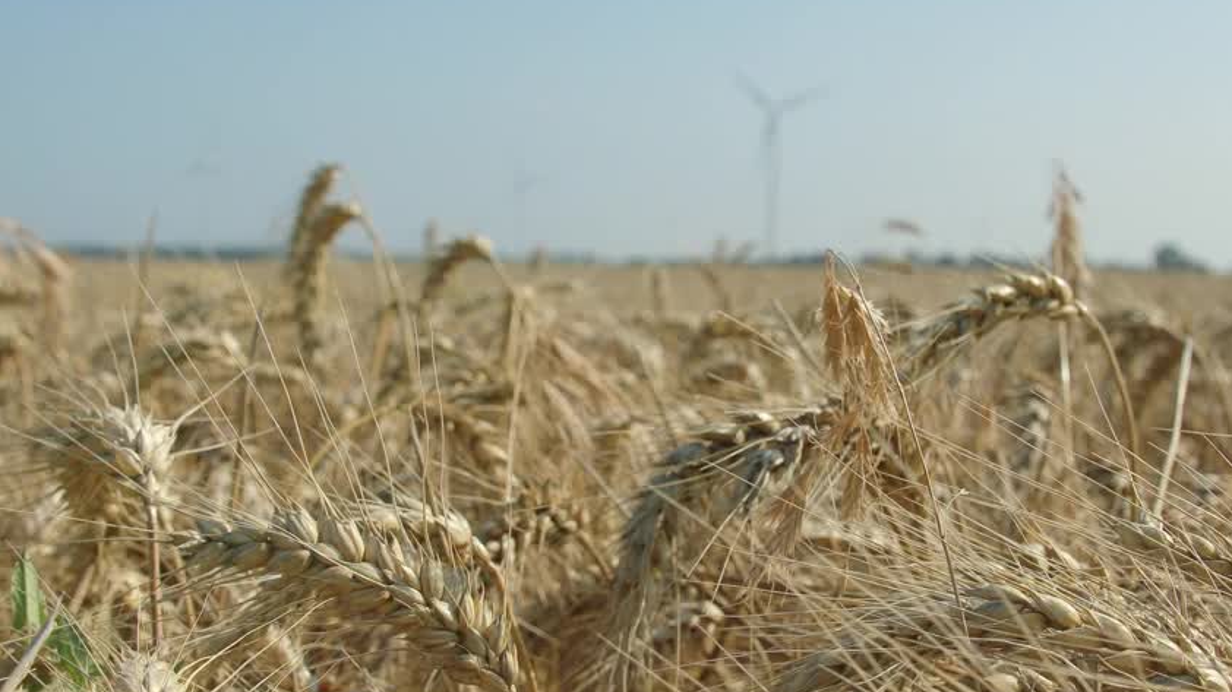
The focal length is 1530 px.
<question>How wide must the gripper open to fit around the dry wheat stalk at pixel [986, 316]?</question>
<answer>0.6 inches</answer>
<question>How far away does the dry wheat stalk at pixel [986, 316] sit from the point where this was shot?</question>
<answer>21.8 inches</answer>
